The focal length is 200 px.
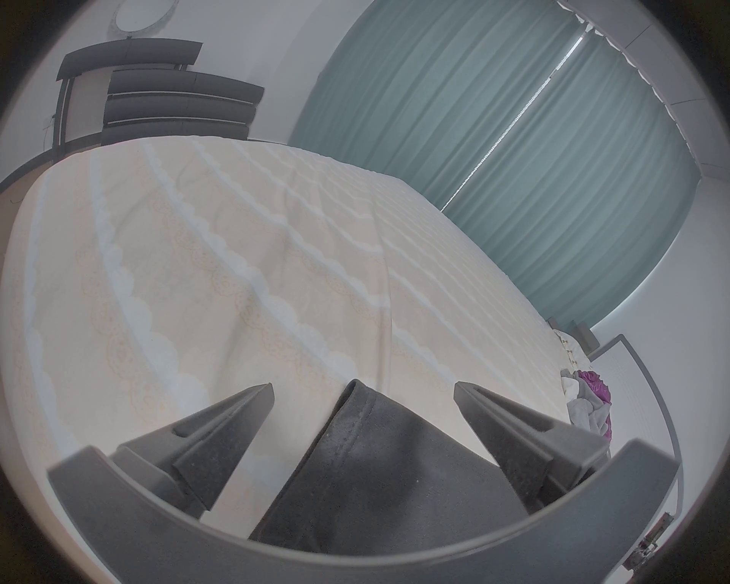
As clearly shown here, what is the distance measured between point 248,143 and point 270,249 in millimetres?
320

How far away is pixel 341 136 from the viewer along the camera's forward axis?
1.520 metres

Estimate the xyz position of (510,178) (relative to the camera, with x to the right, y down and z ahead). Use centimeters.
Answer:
(104.0, -81.3, 108.1)

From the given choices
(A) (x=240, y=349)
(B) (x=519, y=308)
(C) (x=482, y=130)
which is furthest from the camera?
(C) (x=482, y=130)

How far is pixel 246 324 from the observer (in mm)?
110

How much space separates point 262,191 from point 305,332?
204 millimetres

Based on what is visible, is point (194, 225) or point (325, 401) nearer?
point (325, 401)

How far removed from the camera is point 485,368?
23.1 cm

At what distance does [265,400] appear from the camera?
3.25 inches

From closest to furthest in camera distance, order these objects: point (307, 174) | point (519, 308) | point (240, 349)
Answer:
1. point (240, 349)
2. point (307, 174)
3. point (519, 308)

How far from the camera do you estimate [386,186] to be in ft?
2.218

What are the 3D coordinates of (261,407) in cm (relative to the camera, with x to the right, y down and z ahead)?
(-4.9, 5.4, 7.9)

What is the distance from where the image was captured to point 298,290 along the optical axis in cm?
15.2

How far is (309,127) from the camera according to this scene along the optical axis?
5.261 ft

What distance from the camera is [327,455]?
86mm

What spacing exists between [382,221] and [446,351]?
10.19 inches

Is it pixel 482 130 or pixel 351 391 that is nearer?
pixel 351 391

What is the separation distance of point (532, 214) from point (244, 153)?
1.686 metres

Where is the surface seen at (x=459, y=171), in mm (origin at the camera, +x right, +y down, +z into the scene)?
(700, -898, 1232)

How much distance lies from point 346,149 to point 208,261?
6.287 feet

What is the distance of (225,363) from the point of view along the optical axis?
3.51 inches

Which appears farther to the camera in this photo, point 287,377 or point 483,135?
point 483,135

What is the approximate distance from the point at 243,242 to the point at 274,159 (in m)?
0.270
